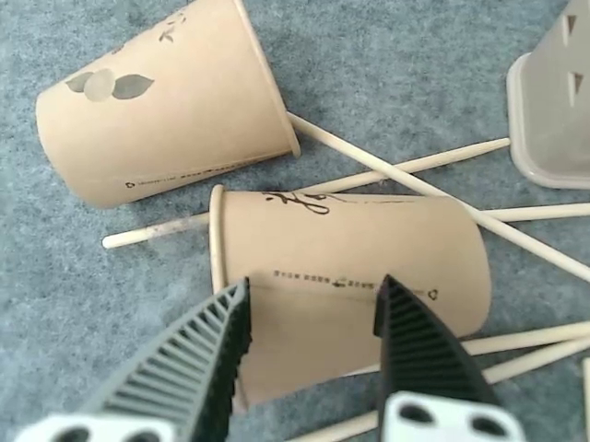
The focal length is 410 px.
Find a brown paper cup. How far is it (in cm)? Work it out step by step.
Position in the image: (179, 108)
Edge pixels: (45, 151), (269, 70)
Apparent size = √((269 − 45)² + (151 − 70)²) = 238 px
True size ≈ 8.7 cm
Depth = focal length × true size ÷ apparent size = 410 × 8.7 ÷ 238 = 15.0 cm
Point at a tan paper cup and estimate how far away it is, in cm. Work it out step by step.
Position in the image: (316, 255)
Edge pixels: (328, 194), (376, 362)
Apparent size = √((376 − 328)² + (362 − 194)²) = 175 px
True size ≈ 6.1 cm
Depth = focal length × true size ÷ apparent size = 410 × 6.1 ÷ 175 = 14.3 cm
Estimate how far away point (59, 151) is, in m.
0.154
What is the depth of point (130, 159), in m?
0.157
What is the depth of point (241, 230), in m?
0.136
